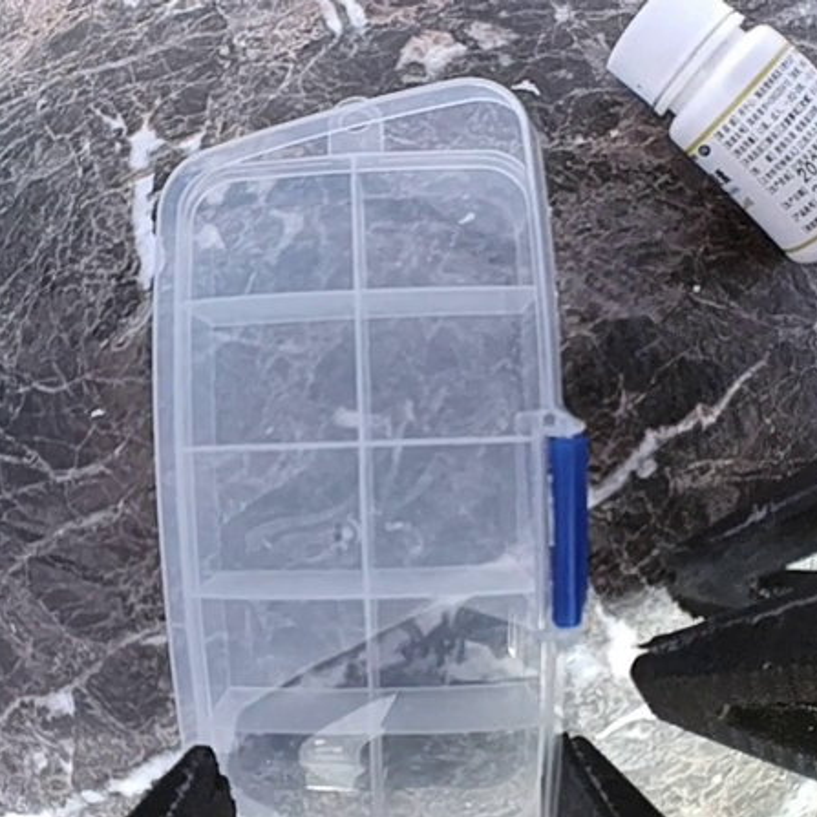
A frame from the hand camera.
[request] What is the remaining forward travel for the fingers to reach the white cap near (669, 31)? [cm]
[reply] 5.1 cm
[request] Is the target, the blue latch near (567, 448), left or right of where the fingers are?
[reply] Right
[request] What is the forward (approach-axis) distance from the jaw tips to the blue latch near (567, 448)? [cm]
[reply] 0.9 cm
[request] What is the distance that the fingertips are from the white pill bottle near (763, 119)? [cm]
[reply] 13.1 cm
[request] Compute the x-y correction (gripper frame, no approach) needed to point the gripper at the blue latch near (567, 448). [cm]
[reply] Right by 2.2 cm; up by 5.4 cm
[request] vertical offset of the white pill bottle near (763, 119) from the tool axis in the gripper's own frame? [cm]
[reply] Up by 10.4 cm
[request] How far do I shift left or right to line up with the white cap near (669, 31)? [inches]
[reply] Right by 2.0 in
